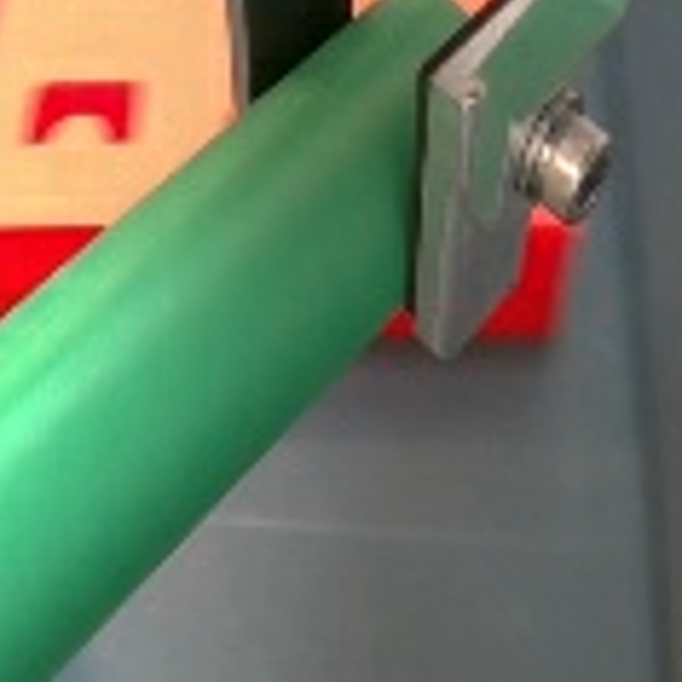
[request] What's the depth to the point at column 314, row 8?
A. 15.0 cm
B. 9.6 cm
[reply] A
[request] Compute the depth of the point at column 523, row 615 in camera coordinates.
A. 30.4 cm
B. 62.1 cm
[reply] A
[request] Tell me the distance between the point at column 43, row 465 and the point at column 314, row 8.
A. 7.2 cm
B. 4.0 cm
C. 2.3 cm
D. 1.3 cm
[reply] A
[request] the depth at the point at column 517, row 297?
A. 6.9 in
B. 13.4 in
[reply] B
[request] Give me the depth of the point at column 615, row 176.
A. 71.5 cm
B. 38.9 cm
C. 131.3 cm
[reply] B
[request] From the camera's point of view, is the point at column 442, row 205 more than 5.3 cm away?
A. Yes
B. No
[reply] A
